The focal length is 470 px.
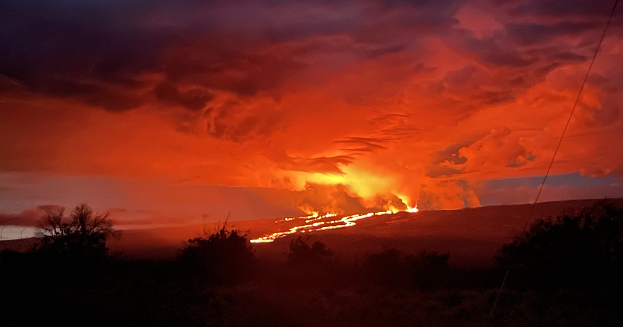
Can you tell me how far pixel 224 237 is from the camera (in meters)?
41.4

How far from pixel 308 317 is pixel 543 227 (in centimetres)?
1958

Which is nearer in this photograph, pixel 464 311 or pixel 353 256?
pixel 464 311

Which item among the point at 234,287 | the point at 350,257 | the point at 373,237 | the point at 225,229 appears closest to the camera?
the point at 234,287

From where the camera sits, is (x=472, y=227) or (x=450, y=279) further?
(x=472, y=227)

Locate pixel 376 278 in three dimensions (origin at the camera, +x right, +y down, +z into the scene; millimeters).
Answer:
(5348, 9514, 39188)

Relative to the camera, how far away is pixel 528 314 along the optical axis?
17.8 m

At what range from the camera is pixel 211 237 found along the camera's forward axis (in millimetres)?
41469

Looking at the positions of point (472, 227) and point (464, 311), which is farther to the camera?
point (472, 227)

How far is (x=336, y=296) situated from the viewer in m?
26.5

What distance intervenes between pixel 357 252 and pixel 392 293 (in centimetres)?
3155

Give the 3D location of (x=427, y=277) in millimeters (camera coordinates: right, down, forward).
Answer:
(8681, 8526, 35438)

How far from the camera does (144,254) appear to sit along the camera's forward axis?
57.1 m

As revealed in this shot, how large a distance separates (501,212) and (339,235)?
86.0 ft

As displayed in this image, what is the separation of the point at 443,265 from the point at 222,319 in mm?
24251

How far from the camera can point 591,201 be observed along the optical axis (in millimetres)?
35938

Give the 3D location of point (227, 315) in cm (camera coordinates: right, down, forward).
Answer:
(-355, 638, 1991)

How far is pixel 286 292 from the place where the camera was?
29953 mm

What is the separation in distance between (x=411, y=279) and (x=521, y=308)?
56.5ft

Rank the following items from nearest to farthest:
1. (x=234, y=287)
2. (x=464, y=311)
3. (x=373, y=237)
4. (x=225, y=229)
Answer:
(x=464, y=311) < (x=234, y=287) < (x=225, y=229) < (x=373, y=237)

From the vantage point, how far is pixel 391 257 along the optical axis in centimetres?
4103

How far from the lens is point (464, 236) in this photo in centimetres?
6875

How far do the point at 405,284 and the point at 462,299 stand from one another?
11.5 metres
